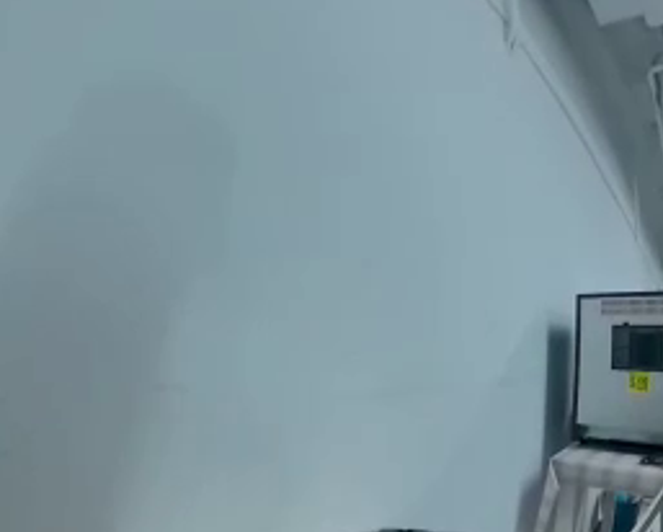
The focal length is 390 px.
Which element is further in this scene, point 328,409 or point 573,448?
point 573,448

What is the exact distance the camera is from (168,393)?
406mm

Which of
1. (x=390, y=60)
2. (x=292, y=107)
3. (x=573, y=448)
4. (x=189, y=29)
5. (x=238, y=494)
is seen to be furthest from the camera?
(x=573, y=448)

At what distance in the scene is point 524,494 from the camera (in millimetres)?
931

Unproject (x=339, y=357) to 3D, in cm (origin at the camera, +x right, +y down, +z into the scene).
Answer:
(0.9, 13.4, 56.4)

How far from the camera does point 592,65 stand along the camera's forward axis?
2482 millimetres

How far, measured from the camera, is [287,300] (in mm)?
523

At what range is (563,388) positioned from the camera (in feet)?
3.968

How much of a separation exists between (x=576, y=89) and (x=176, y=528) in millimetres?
2538

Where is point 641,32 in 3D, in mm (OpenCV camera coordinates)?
(2137, -1850, 2176)

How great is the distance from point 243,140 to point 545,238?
1.076m

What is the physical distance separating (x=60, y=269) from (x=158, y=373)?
5.69 inches

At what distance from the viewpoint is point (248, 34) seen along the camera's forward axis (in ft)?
1.762

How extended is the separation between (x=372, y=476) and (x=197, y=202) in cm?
47.9

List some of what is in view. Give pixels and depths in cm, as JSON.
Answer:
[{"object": "monitor", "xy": [646, 370], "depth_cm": 84.4}]

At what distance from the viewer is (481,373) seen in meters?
0.825

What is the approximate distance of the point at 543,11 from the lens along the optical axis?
1727 millimetres

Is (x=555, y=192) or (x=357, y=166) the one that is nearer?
(x=357, y=166)
